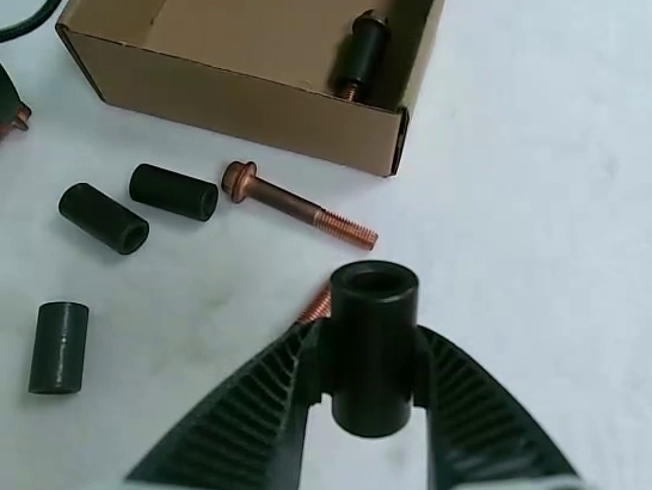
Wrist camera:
how wide the black held sleeve at (x=375, y=308) is?
=> Width-wise, the black held sleeve at (x=375, y=308) comes in at 1.9 centimetres.
Longest side of the black held sleeve at (x=375, y=308) — how long?
=> Along its longest axis, the black held sleeve at (x=375, y=308) measures 4.4 centimetres.
How far into the scene is the black held sleeve at (x=375, y=308), counting from the camera?
=> Measured from the camera, the black held sleeve at (x=375, y=308) is 11.9 centimetres away.
